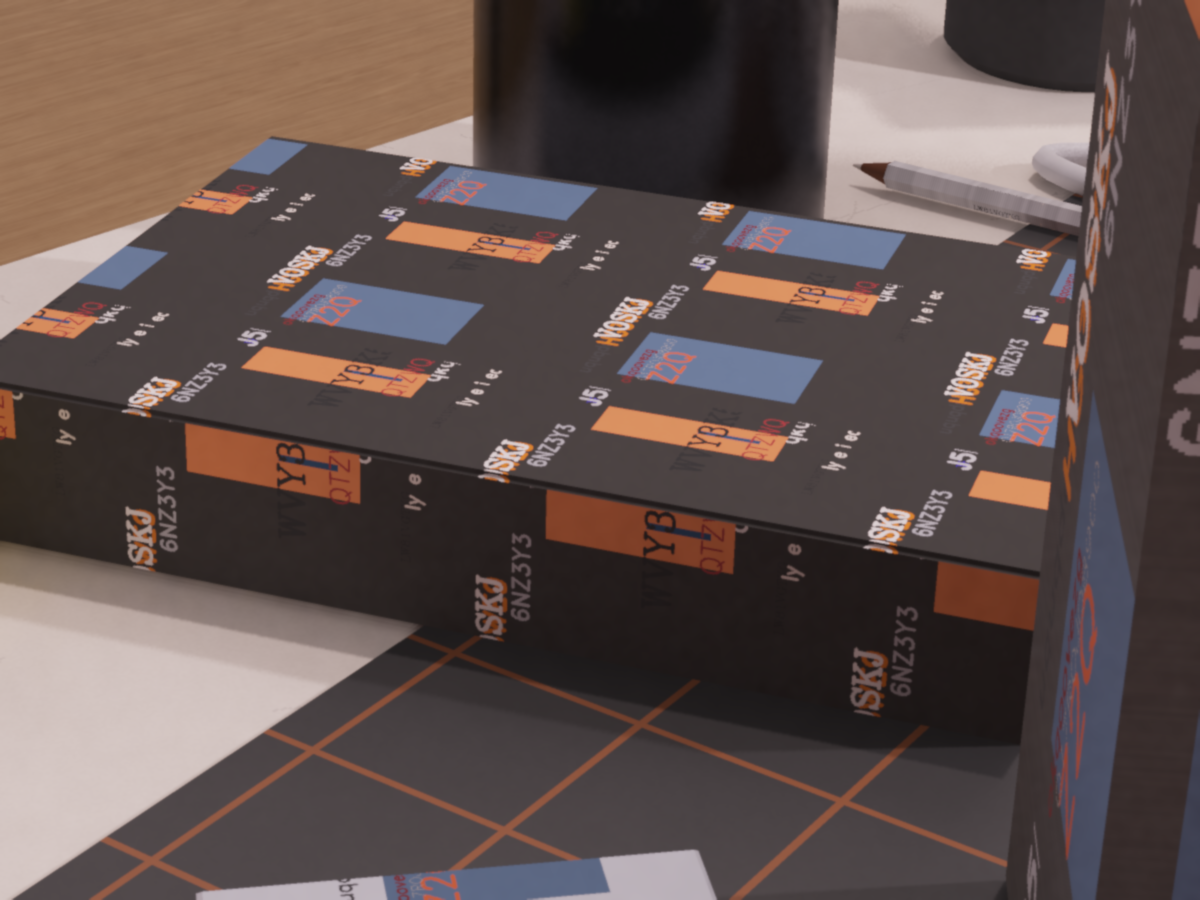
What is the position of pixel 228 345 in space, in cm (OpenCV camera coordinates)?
(-7.0, -2.0, 52.0)

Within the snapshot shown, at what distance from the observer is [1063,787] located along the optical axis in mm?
360

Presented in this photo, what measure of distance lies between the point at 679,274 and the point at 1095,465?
218mm

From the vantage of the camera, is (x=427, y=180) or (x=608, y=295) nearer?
(x=608, y=295)

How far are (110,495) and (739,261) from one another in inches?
5.51

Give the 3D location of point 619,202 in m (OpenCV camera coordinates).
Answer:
(0.004, -0.053, 0.591)

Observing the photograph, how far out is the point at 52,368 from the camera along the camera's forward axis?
0.509 meters

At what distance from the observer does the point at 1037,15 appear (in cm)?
76.0

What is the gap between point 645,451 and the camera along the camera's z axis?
0.485 m

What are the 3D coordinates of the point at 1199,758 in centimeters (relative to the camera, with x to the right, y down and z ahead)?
(6.8, 3.5, 31.4)

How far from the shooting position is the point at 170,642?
1.603ft

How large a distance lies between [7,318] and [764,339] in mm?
182

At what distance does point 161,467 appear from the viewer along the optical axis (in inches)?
19.60

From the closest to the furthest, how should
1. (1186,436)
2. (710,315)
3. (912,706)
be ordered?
(1186,436) < (912,706) < (710,315)

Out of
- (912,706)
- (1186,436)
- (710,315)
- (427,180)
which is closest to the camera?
(1186,436)

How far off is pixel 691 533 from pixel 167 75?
3.059m

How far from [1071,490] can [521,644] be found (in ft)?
0.469

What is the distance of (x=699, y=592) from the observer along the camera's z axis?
472 mm

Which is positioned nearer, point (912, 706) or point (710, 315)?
point (912, 706)

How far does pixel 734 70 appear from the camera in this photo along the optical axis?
62.1 cm

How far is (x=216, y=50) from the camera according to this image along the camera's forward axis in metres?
3.530

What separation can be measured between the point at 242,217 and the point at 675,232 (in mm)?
90

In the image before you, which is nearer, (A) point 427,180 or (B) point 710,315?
(B) point 710,315
